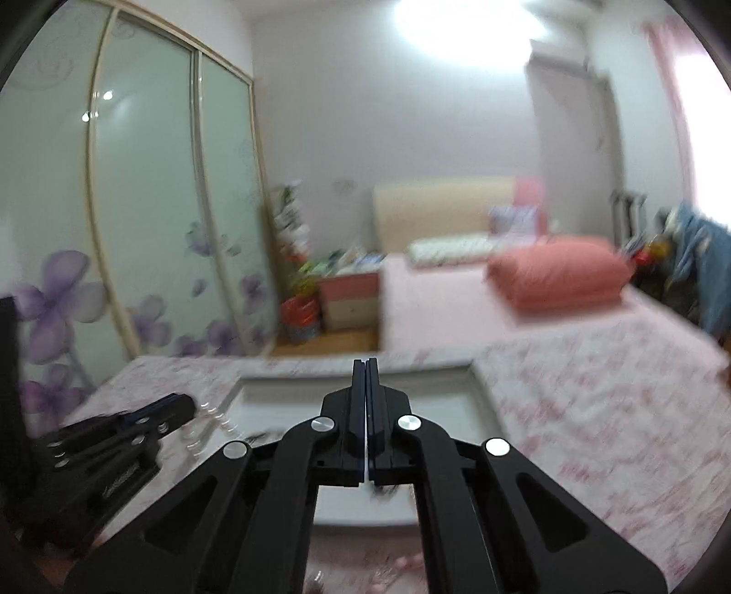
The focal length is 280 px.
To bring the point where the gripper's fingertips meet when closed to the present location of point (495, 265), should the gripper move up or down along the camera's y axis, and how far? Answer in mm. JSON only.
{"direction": "up", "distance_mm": 199}

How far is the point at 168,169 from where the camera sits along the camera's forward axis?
1.056 meters

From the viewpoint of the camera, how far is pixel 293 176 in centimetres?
212.7

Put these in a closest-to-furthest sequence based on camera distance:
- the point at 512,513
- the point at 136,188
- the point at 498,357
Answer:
the point at 512,513, the point at 498,357, the point at 136,188

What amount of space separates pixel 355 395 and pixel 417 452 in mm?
33

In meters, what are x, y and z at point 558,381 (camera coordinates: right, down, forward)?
(0.264, 0.115, 0.306)

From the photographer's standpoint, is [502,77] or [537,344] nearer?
[537,344]

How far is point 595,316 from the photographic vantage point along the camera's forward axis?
0.942m

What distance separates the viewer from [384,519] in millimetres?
188

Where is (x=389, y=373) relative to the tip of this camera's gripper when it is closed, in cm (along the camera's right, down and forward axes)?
(3.1, 6.3, 22.7)

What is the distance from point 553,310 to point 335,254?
166.2 centimetres

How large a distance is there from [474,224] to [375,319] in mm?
1096

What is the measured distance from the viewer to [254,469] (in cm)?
6.4

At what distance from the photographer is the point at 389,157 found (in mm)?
2037

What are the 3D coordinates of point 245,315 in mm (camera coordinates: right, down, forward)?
(-788, 124, 1743)

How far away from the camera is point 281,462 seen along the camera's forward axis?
6.2 cm

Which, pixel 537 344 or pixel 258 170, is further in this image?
pixel 258 170

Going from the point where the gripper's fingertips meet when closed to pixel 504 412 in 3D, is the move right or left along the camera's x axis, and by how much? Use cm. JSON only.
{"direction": "right", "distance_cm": 16.3}

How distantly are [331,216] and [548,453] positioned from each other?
2.221 m

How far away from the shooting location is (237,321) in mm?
1639

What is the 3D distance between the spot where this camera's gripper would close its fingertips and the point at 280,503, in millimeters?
84

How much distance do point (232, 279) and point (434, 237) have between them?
151.1 cm

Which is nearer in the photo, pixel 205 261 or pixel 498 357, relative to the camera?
pixel 498 357

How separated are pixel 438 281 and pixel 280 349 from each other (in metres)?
1.247

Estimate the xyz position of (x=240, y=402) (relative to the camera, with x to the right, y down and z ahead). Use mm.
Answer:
(-178, 150, 353)

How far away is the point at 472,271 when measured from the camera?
66.77 inches

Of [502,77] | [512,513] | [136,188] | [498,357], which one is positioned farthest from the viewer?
[502,77]
